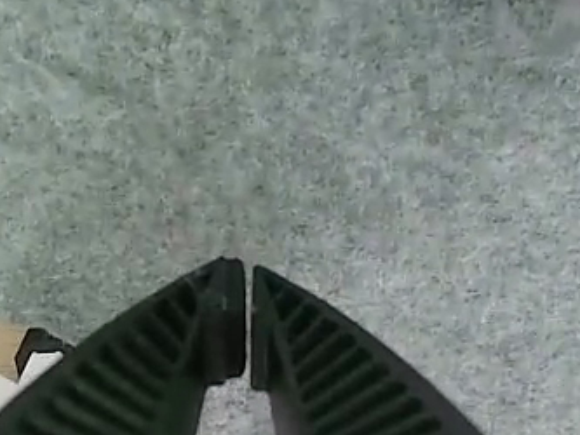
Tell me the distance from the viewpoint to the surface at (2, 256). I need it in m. 0.240 m.
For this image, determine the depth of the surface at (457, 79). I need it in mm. That's 212 mm.
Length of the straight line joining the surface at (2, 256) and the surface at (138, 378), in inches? Looks like 6.0 in.
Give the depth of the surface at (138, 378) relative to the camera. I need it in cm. It's roughly 10.4 cm from the lens.
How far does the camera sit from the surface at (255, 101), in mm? Roughly 216 mm.
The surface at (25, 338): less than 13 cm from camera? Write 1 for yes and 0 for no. 0
